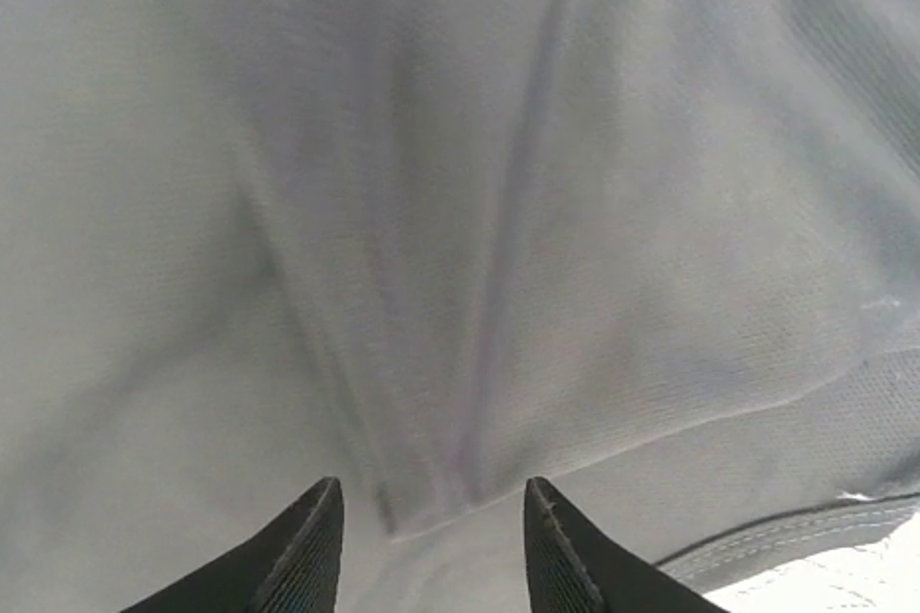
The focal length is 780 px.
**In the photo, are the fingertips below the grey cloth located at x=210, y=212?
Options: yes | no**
yes

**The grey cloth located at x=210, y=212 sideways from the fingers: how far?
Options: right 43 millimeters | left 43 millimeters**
left 43 millimeters

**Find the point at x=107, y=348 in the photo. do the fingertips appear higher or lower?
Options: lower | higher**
lower

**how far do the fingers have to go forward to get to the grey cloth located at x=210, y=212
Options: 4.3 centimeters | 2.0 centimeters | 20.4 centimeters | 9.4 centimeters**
4.3 centimeters

